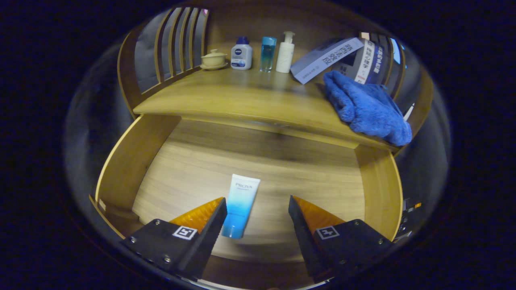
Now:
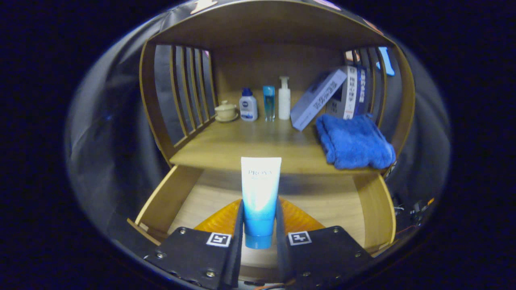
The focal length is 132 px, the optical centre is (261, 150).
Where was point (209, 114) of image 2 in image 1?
[193, 64]
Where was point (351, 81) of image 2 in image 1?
[368, 51]
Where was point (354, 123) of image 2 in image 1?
[368, 89]
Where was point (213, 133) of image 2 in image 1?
[194, 79]
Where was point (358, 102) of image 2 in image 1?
[373, 71]
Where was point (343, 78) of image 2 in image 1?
[359, 45]
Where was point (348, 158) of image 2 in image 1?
[370, 119]
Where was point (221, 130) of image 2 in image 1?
[205, 76]
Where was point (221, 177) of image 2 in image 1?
[197, 134]
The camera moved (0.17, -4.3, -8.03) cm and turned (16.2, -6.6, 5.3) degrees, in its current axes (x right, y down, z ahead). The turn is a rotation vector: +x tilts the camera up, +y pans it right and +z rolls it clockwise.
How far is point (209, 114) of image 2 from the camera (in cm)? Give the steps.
Same point in image 1: (193, 64)
Lens distortion: too large to triangulate
Depth by eye ≈ 46.6 cm
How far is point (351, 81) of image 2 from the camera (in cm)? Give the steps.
Same point in image 1: (368, 51)
Lens distortion: too large to triangulate
Depth by eye ≈ 25.4 cm
